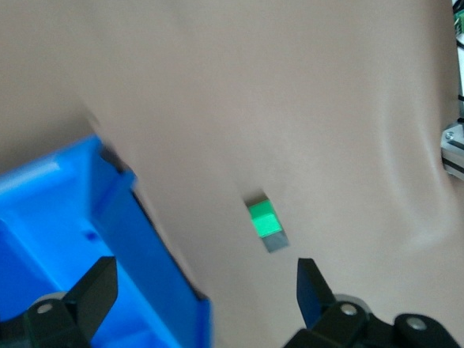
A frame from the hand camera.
How far to the side of the end effector does the blue bin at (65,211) lie? (in millimeters) Return JSON. Use signs: + is right.
Answer: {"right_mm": -237}
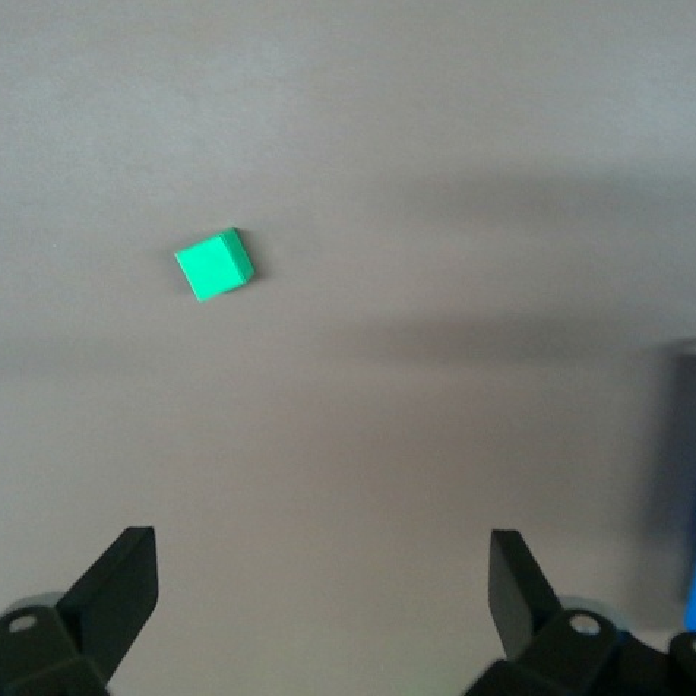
How far to the side of the end effector does the green cube lie? (in millimeters) Return JSON. Count right as positive.
Answer: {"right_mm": -80}
